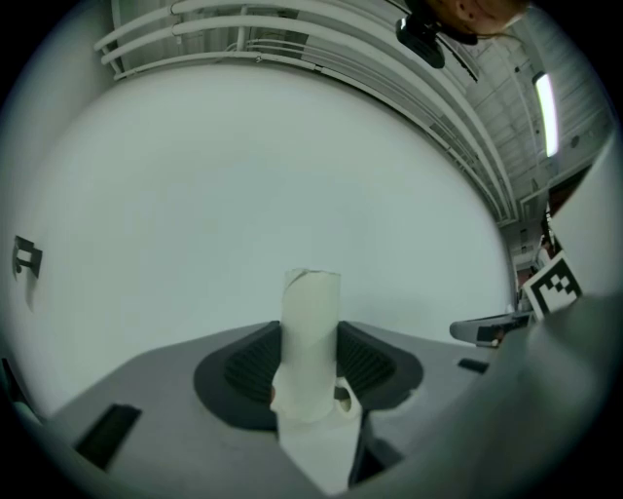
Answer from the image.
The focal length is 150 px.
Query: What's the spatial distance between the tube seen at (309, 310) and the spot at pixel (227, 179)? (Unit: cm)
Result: 32.7 centimeters
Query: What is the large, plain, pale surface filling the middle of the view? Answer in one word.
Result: Wall
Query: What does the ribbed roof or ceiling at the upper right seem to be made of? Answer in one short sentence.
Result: It seems to be made of metal.
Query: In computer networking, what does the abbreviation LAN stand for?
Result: Local area network
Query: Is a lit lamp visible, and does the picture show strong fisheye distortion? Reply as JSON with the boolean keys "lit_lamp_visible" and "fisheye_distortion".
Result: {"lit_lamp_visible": true, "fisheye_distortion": true}
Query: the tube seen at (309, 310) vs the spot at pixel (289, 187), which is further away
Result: the spot at pixel (289, 187)
